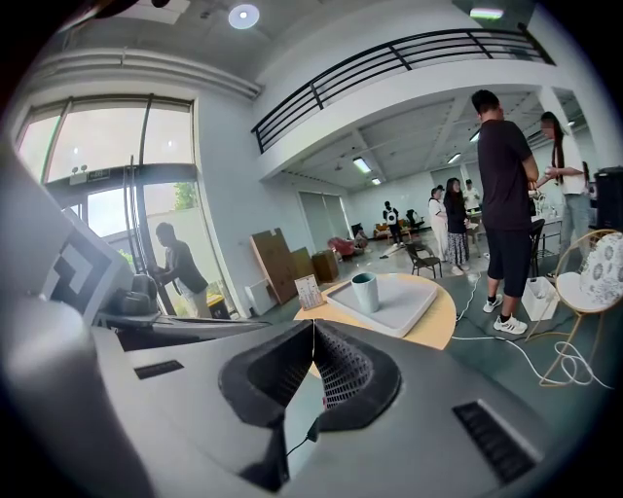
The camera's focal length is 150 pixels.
**Question:** How far away does the spot at pixel x=381, y=185 sit from the point where this was shot? No need to be exact.
**Answer:** Somewhere near 505 cm.

**Question:** State how much farther from the camera the spot at pixel x=342, y=277 is than the spot at pixel x=318, y=303. No need to be exact.
**Answer:** 280 cm, approximately.

**Question:** How far away from the viewer does the spot at pixel x=389, y=215 sit? No need to be exact.
**Answer:** It's about 426 cm away.

**Question:** What's the length of the vector from the spot at pixel x=379, y=253 to the spot at pixel x=389, y=215? No need to be exact.
**Answer:** Somewhere around 126 cm.

